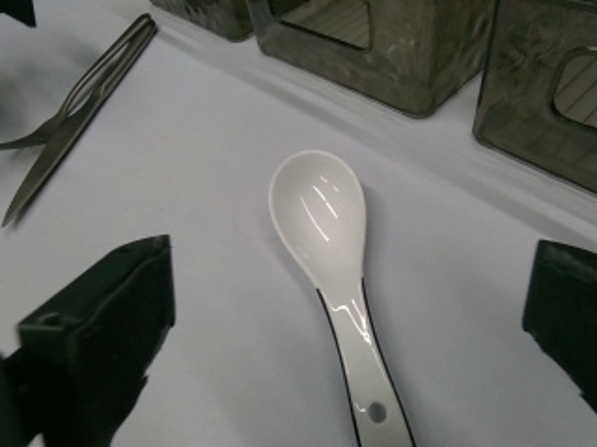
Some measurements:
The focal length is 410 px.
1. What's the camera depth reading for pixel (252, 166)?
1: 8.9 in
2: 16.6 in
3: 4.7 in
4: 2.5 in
1: 8.9 in
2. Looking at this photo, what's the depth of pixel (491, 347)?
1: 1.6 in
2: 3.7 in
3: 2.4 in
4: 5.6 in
4: 5.6 in
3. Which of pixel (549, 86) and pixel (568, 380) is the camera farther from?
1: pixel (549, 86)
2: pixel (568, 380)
1: pixel (549, 86)
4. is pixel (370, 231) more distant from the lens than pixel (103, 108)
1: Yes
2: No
2: No
